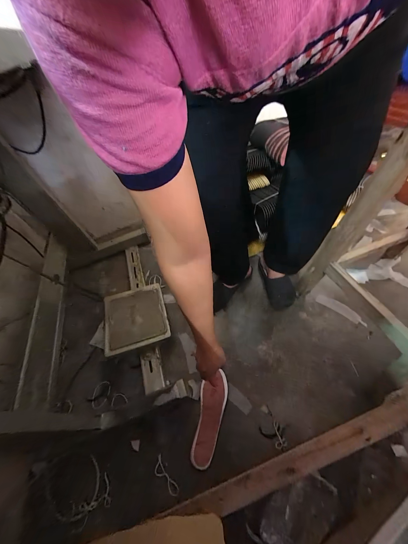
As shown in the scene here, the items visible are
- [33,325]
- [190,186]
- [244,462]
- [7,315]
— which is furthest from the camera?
[7,315]

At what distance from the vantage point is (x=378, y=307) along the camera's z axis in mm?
468

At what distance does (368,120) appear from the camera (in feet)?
1.305

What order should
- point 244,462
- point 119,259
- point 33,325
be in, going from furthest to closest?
point 119,259, point 33,325, point 244,462

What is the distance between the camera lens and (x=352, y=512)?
456 millimetres

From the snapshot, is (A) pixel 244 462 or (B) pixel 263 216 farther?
(B) pixel 263 216

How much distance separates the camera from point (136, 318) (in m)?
0.775

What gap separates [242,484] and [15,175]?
1.067 meters

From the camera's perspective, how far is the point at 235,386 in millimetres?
634

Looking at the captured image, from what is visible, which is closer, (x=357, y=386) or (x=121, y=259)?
(x=357, y=386)

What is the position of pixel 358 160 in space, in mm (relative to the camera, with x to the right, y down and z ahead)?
(325, -235, 428)

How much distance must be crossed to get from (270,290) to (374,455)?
0.497 meters

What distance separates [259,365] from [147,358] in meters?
0.387

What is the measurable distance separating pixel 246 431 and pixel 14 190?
106.4 centimetres

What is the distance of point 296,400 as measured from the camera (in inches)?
23.48

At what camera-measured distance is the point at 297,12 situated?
0.510 ft

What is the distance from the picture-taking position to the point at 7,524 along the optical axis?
1.732 ft

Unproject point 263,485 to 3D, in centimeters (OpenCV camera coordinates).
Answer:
(12.4, 44.7, 42.6)

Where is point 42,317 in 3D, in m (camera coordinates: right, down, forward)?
(-0.521, 0.147, 0.655)

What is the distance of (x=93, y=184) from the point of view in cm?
97.7

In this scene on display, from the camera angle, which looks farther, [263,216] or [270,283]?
[263,216]

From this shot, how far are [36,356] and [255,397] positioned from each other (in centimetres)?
66.1

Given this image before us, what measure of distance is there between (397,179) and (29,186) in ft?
3.523
